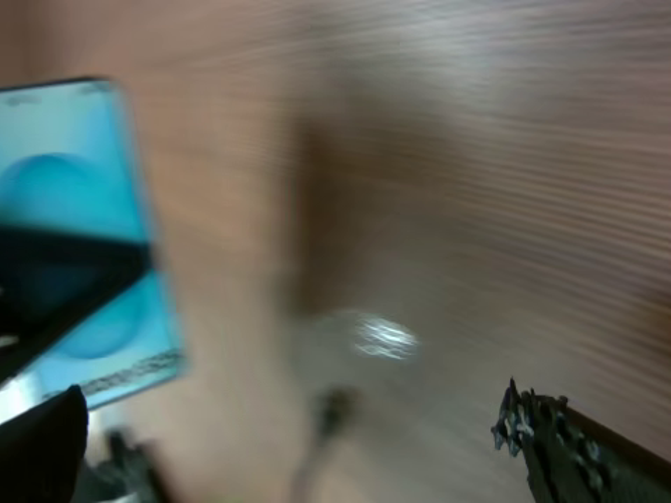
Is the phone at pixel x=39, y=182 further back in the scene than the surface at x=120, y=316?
nope
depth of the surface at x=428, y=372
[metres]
0.149
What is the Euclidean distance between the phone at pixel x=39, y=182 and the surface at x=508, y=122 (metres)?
0.167
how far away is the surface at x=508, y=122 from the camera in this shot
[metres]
0.113
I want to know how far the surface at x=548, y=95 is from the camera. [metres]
0.105
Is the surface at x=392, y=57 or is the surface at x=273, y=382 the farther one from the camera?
surface at x=273, y=382
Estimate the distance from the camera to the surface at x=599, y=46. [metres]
0.096
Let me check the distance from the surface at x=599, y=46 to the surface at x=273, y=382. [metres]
0.194
